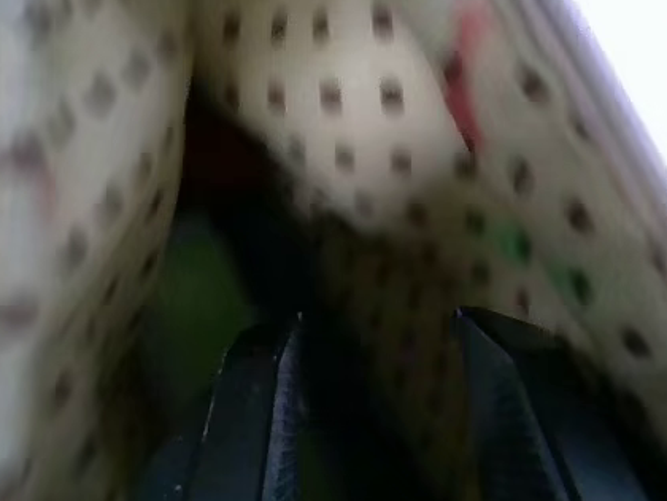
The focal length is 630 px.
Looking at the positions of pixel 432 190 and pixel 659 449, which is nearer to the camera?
pixel 659 449

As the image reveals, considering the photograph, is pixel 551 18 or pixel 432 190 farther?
pixel 432 190

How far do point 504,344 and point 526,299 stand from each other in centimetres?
1.4

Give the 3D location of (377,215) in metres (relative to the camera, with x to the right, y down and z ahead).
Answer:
(0.009, -0.007, 0.122)

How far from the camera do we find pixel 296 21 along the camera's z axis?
0.348 ft

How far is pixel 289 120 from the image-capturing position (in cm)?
11.9

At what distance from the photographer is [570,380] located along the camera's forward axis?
0.233ft

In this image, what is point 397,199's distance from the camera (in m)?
0.11

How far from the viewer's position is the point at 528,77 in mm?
67

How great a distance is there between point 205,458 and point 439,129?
0.192 ft

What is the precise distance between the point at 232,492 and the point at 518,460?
0.104 ft

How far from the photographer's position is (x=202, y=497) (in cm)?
6.1

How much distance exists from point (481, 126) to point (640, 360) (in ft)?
0.11

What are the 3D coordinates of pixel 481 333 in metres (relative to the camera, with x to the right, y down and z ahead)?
(0.020, 0.011, 0.083)

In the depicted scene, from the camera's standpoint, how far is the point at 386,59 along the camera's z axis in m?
0.10

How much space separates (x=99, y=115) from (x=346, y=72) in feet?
0.13

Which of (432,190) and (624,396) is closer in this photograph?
(624,396)

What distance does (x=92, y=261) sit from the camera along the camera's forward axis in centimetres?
8.3

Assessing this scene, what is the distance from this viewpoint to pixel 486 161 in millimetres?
84

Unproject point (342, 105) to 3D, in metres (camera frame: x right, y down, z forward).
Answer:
(0.002, -0.025, 0.109)
